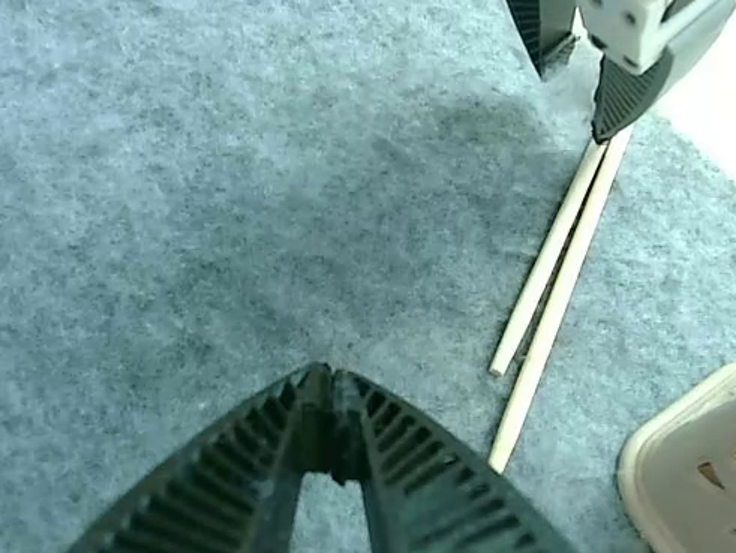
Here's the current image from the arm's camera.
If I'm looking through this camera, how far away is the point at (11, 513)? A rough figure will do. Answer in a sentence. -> From the viewpoint of this photo, the point at (11, 513) is 16 cm away.
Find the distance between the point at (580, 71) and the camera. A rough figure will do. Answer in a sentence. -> The distance from the camera to the point at (580, 71) is 26 cm.
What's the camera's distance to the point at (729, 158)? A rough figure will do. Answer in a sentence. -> From the viewpoint of this photo, the point at (729, 158) is 25 cm away.
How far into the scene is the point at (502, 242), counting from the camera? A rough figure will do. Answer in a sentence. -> Judging by eye, the point at (502, 242) is 22 cm from the camera.
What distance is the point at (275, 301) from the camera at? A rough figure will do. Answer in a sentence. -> Judging by eye, the point at (275, 301) is 19 cm from the camera.
